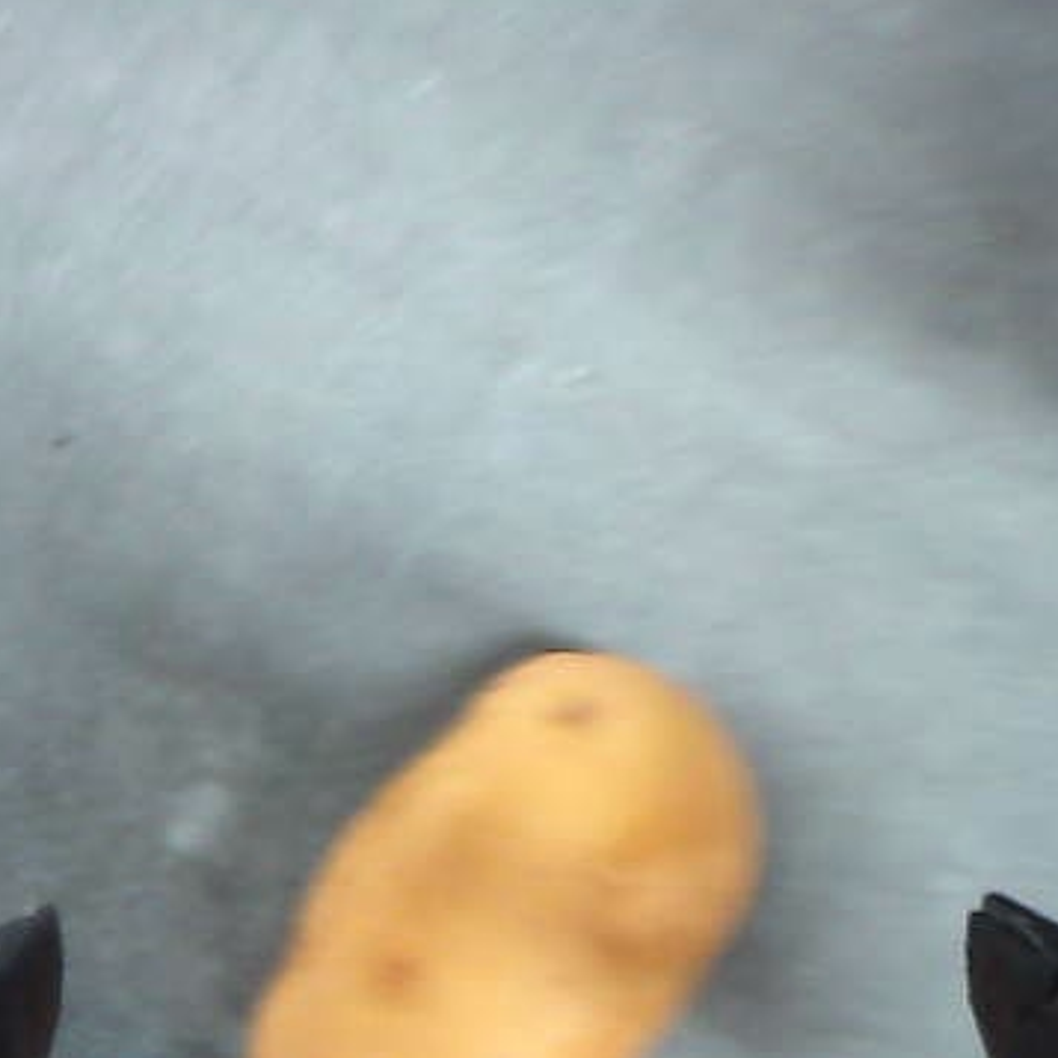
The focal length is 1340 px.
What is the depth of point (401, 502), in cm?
28.5
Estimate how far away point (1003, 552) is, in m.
0.258
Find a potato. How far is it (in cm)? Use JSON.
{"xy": [540, 887], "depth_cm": 20.5}
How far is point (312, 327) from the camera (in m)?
0.300
